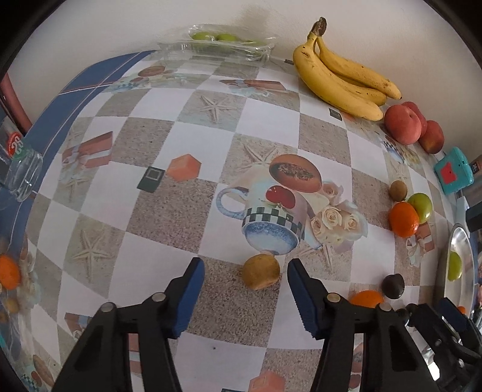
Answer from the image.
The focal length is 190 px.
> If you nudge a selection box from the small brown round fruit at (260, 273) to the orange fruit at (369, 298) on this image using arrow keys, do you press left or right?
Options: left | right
right
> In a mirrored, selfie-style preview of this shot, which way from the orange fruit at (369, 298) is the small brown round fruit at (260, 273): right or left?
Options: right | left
right
